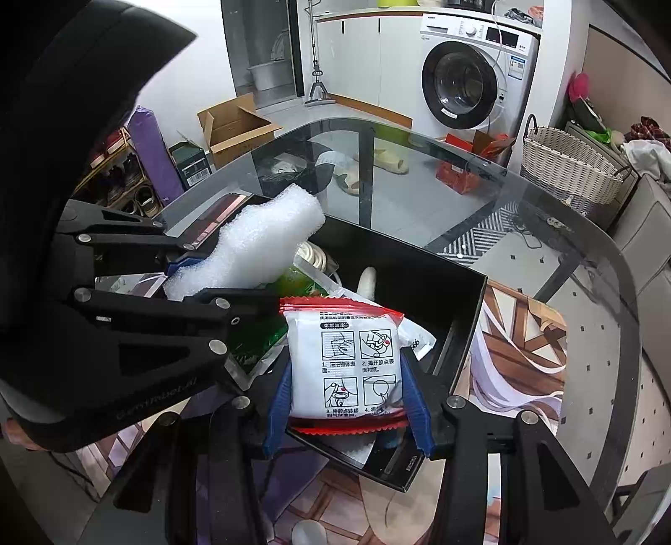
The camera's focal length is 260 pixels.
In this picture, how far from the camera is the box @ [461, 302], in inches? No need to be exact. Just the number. 6
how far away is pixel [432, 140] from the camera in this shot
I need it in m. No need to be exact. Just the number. 0.40
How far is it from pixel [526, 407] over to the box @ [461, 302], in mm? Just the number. 109
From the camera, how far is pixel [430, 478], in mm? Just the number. 131
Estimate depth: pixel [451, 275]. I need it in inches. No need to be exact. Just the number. 6
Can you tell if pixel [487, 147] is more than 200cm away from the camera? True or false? false
